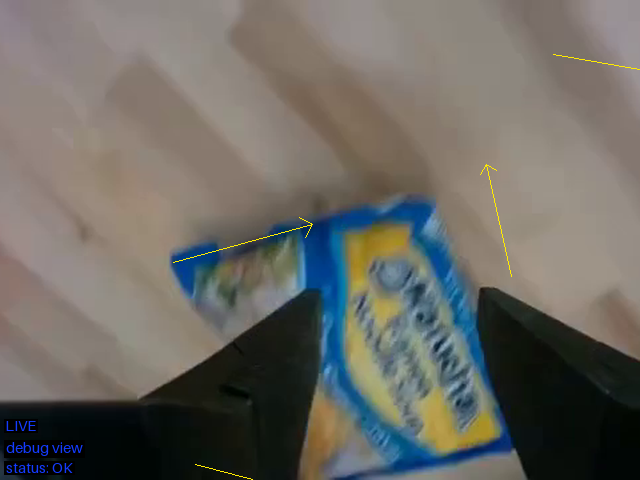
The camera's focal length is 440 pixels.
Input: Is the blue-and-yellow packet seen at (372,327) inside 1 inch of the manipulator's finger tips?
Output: No.
